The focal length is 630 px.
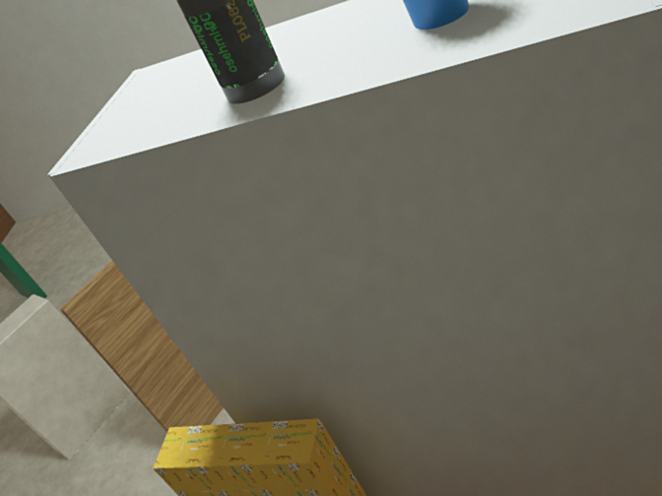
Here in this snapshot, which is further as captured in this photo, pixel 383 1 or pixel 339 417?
pixel 339 417

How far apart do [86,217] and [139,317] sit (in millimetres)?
1599

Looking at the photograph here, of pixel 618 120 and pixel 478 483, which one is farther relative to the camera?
pixel 478 483

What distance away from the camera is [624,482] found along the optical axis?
74.4 cm

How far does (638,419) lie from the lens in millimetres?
664

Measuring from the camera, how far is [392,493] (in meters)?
0.838

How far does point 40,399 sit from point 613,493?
7.295ft

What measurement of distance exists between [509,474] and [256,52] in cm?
57.5

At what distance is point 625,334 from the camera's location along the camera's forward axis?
1.922 ft

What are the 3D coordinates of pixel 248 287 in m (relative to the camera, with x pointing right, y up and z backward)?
(-0.080, -0.039, -0.617)

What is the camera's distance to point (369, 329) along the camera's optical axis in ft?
2.071

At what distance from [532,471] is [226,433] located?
14.39 inches

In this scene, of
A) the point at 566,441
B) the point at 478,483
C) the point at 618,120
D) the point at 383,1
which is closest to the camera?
the point at 618,120

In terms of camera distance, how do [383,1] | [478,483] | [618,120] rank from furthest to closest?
[478,483], [383,1], [618,120]

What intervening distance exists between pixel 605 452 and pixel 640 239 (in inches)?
12.23

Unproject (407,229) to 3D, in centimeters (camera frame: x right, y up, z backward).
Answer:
(6.5, 1.6, -54.1)

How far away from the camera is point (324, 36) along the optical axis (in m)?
0.576

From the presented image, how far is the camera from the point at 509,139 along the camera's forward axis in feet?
1.545

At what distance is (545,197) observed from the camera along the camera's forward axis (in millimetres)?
500

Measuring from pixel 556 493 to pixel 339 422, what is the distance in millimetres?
284

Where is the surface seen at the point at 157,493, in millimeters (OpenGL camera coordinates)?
(-626, -884, -2267)

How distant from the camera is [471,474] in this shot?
78.0 cm
